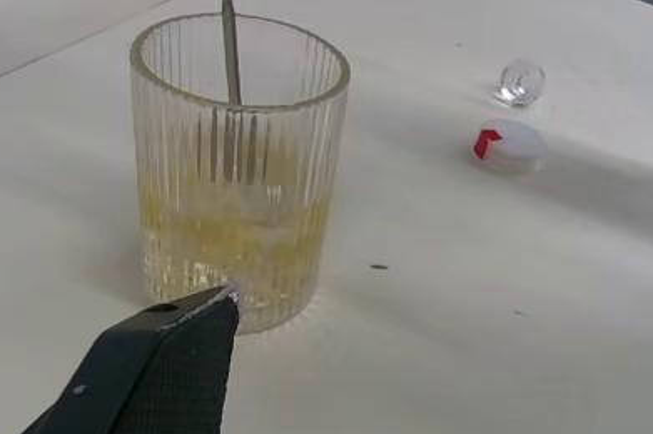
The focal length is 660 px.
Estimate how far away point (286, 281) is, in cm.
24.1
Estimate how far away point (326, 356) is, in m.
0.247
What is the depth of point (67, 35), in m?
0.400
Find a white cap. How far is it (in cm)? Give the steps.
Position in the image: (510, 147)
Edge pixels: (478, 137), (543, 158)
Span in pixels = √((543 - 478)² + (158 - 137)²) = 68 px
True span ≈ 3.9 cm
Distance = focal length · true span / span in pixels = 660 · 3.9 / 68 = 37.9 cm
